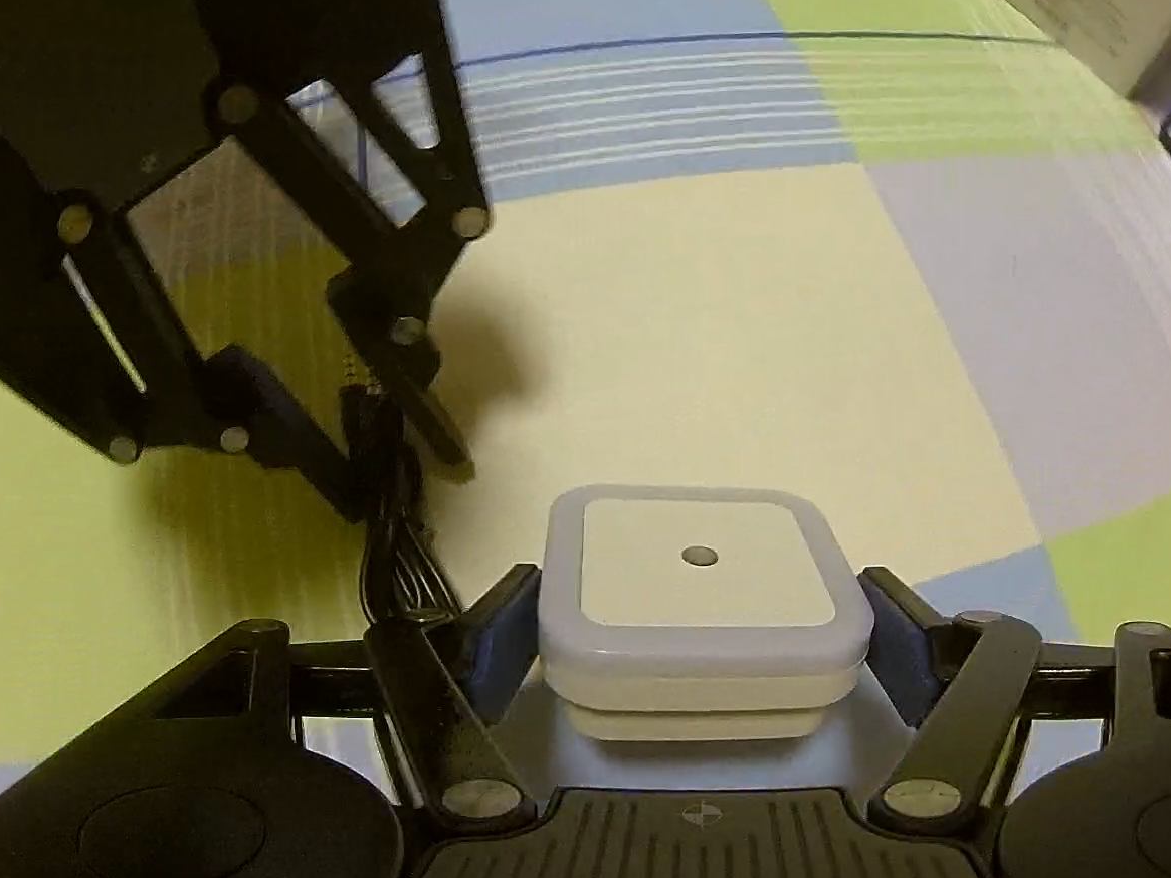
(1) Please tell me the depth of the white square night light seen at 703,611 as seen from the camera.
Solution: 111 mm
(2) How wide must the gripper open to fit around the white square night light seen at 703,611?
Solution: 51 mm
